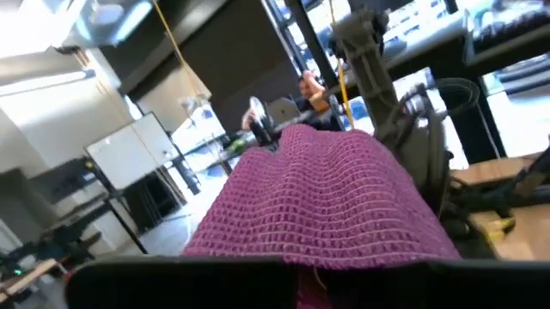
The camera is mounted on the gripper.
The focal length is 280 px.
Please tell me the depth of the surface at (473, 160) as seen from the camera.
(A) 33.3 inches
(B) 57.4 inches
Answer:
A
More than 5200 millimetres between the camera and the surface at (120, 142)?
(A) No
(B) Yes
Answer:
A
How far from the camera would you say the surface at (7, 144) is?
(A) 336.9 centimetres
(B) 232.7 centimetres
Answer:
A
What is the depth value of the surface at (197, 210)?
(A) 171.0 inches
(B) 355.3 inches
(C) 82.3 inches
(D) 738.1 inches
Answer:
A
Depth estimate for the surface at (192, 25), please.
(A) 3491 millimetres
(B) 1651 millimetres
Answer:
A
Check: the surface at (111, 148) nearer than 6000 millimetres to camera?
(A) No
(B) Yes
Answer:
B
